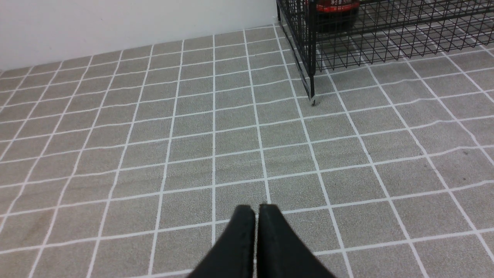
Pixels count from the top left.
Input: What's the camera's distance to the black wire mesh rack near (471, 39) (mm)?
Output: 449 mm
